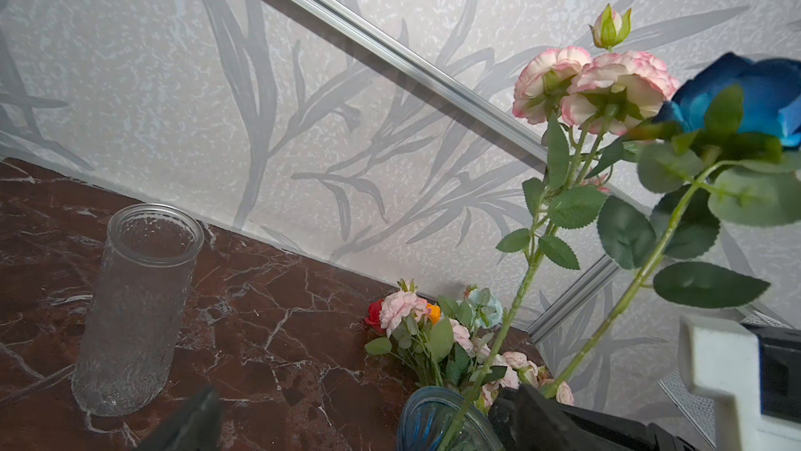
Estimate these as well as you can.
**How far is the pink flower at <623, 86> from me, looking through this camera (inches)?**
Roughly 10.1 inches from the viewpoint.

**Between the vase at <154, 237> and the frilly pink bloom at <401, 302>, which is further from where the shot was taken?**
That's the frilly pink bloom.

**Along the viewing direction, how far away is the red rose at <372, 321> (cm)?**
About 58.9 centimetres from the camera.

